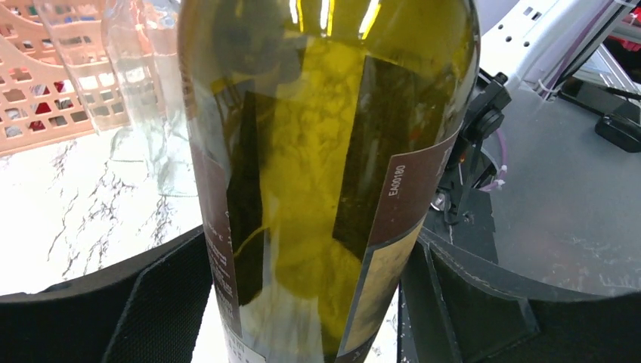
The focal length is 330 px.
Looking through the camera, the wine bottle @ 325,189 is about seven centimetres away.
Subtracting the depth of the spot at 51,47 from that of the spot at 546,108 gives twenty-seven centimetres.
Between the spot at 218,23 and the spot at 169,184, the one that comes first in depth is the spot at 218,23.
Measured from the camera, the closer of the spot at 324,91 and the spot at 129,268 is the spot at 324,91.
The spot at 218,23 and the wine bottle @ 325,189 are four centimetres apart.
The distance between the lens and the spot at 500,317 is seven centimetres.
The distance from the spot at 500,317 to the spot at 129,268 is nine centimetres.
